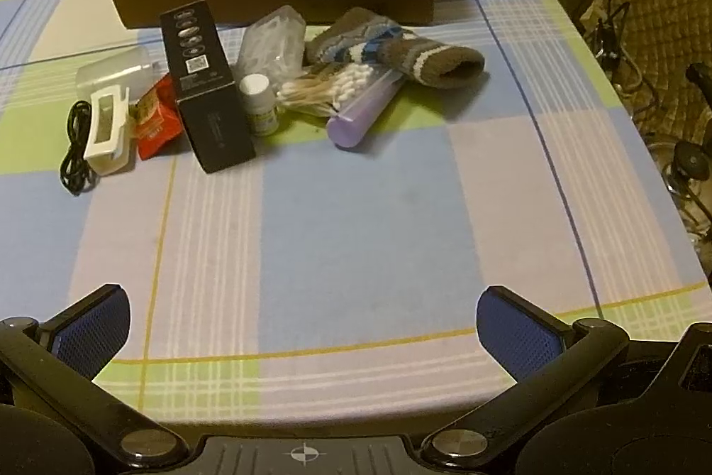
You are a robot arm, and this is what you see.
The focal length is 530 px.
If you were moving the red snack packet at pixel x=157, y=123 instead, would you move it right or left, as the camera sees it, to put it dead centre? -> Right.
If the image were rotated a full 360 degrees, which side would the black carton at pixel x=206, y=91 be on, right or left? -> Left.
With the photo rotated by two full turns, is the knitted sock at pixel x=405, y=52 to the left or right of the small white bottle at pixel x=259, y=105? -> Right.
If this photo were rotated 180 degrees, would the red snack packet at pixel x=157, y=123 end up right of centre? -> Yes.
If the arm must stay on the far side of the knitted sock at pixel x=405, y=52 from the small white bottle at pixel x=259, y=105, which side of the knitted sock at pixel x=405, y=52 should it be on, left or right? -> Right.
